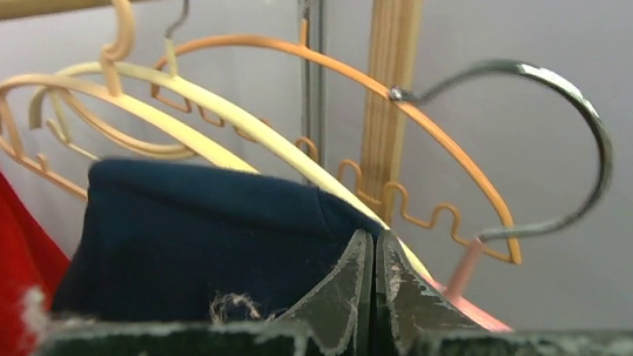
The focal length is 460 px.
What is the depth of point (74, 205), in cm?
50.7
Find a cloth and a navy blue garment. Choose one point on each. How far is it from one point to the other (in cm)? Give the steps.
Cloth: pixel (32, 263), depth ≈ 41.1 cm
Navy blue garment: pixel (179, 236), depth ≈ 19.5 cm
Gap in the image plane ≈ 23.7 cm
Depth gap = 41.1 - 19.5 = 21.6 cm
Straight-line distance = √(gap in the image plane² + depth gap²) = √(23.7² + 21.6²) = 32.1 cm
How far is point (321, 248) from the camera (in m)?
0.174
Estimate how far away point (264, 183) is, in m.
0.178
